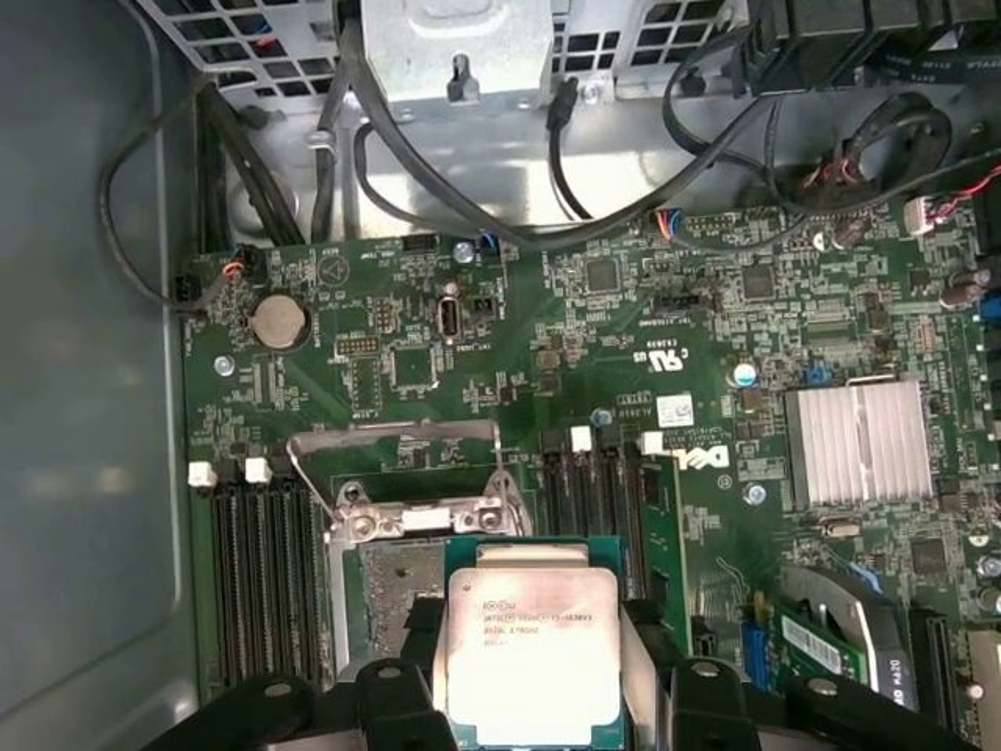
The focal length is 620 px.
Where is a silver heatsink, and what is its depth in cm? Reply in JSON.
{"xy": [856, 437], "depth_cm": 21.6}
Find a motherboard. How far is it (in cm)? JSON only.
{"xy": [770, 418], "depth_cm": 22.8}
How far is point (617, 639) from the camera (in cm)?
15.0
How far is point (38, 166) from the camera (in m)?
0.174
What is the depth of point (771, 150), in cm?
22.6
